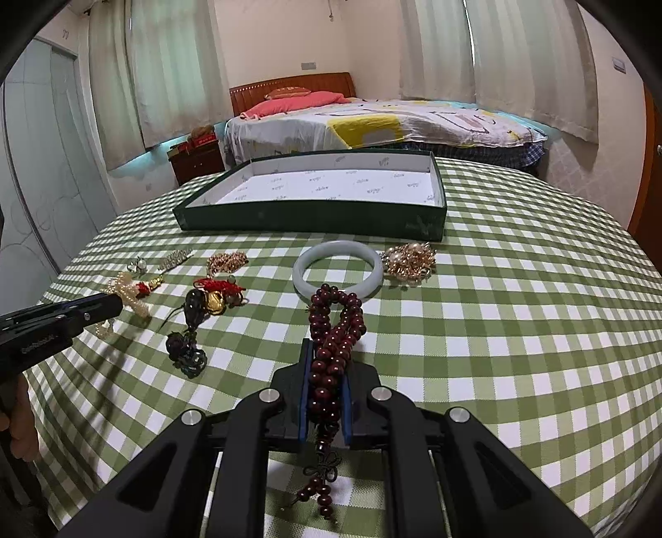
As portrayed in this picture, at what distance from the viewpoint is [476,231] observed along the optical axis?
21.7 centimetres

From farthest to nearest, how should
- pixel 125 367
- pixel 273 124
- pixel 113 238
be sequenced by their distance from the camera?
1. pixel 273 124
2. pixel 113 238
3. pixel 125 367

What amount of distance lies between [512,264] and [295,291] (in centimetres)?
18.6

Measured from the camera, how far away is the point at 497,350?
0.123 metres

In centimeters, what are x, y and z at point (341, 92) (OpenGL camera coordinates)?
(21.2, 214.4, -224.3)

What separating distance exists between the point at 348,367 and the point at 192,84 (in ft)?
8.752

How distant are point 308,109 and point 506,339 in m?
2.124

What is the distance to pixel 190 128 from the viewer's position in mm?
1816

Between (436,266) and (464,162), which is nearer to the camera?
(436,266)

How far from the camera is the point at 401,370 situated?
0.421 ft

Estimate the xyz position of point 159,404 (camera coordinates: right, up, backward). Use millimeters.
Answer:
(-105, -77, -124)

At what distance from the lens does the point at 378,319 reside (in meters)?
0.158

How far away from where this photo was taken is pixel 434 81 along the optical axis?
1302 mm

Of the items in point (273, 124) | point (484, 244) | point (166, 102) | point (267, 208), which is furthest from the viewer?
point (166, 102)

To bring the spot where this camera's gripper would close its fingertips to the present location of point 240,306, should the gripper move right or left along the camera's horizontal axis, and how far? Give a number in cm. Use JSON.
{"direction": "left", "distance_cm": 6.3}

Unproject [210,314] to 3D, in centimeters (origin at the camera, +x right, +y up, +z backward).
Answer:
(-8.6, -2.3, -18.1)

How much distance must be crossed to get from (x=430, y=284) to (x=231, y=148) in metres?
2.355

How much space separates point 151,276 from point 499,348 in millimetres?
327

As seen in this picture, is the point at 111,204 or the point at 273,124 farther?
the point at 111,204

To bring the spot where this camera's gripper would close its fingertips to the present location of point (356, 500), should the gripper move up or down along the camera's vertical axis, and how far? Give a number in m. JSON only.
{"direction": "down", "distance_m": 0.058}

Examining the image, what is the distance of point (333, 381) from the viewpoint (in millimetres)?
85

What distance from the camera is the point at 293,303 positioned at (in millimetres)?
178

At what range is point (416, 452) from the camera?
4.8 cm

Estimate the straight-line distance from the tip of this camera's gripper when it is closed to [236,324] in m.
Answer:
0.075

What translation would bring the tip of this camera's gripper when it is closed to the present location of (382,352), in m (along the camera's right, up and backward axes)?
(0.033, -0.003, -0.010)

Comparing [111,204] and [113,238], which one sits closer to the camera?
[113,238]

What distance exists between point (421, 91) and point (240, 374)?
2244 millimetres
